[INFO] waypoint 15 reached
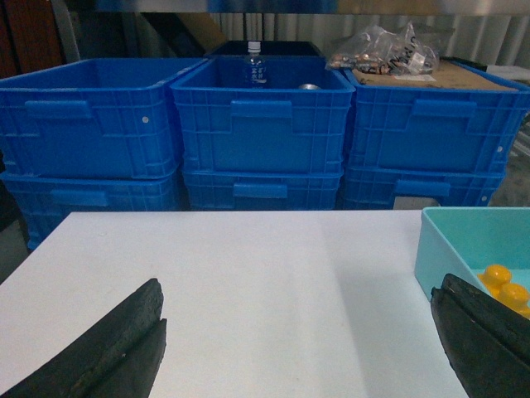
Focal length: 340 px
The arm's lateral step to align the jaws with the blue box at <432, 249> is 19 cm right.
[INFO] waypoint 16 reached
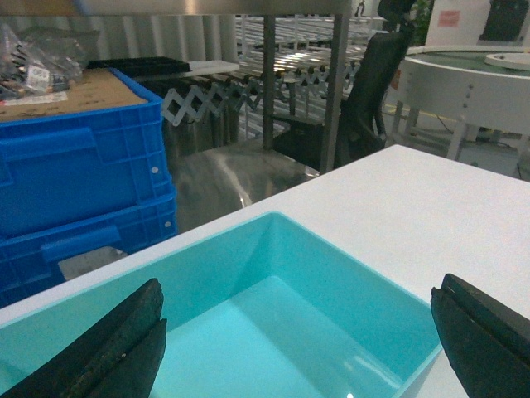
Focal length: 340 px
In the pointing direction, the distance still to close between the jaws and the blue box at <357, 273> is 18 cm.
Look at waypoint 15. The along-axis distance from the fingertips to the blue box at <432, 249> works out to 24 cm.
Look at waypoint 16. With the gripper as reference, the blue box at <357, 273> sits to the right.
